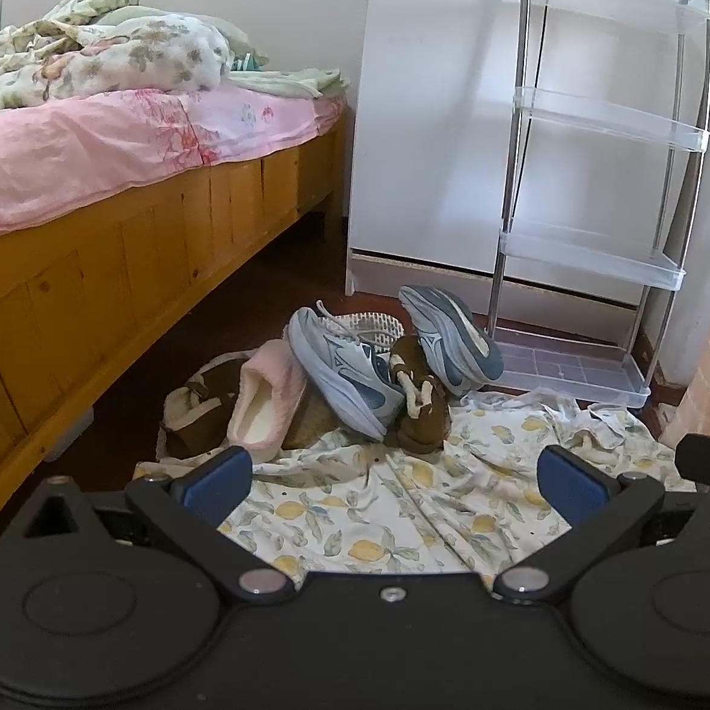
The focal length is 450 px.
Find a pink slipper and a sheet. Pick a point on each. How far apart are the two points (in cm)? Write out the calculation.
Pink slipper: at (270, 378), depth ≈ 64.9 cm
Sheet: at (96, 158), depth ≈ 36.6 cm
Difference in the image plane ≈ 27.7 cm
Depth difference = 64.9 − 36.6 = 28.3 cm
Straight-line distance = √(difference in the image plane² + depth difference²) = √(27.7² + 28.3²) = 39.6 cm
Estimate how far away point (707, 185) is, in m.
0.704
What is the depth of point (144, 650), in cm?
3.9
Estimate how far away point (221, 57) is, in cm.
55.0
